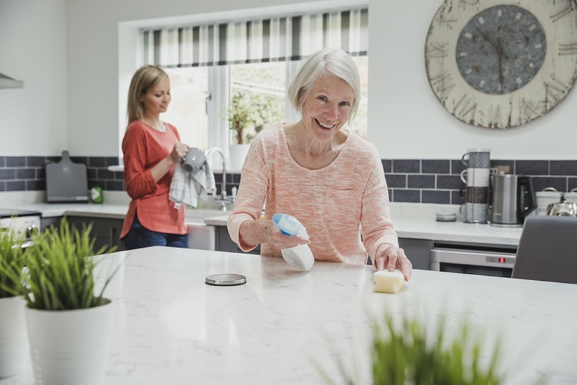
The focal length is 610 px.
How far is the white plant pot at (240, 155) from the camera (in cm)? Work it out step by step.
Opposite edges: (239, 144), (239, 170)
Actual span: about 17.8 cm
Span in pixels = 170 - 144 = 26 px
Depth = focal length * actual span / span in pixels = 610 * 17.8 / 26 = 417.6 cm
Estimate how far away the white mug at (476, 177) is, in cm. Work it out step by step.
Opposite edges: (460, 176), (489, 178)
Actual span: about 15.5 cm
Span in pixels = sqrt((489 - 460)^2 + (178 - 176)^2) = 29 px
Depth = focal length * actual span / span in pixels = 610 * 15.5 / 29 = 326.0 cm
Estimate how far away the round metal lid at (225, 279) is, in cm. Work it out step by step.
Opposite edges: (205, 279), (246, 279)
Actual span: about 9.8 cm
Span in pixels = 246 - 205 = 41 px
Depth = focal length * actual span / span in pixels = 610 * 9.8 / 41 = 145.8 cm
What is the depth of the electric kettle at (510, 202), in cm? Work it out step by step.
Opposite edges: (512, 174), (512, 225)
Actual span: about 26.1 cm
Span in pixels = 225 - 174 = 51 px
Depth = focal length * actual span / span in pixels = 610 * 26.1 / 51 = 312.2 cm
